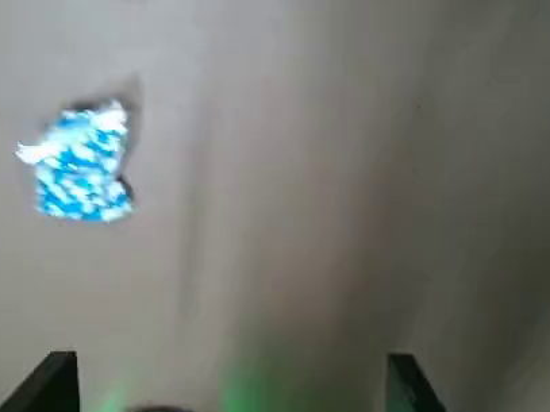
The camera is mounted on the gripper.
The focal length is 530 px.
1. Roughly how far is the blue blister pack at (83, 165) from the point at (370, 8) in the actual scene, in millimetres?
267 mm.
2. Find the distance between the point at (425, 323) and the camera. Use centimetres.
55 cm.
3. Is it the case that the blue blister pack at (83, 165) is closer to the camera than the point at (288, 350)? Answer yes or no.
Yes.
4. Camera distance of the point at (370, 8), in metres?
0.38 m.
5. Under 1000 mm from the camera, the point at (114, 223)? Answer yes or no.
Yes.
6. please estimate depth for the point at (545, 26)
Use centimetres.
39 cm.
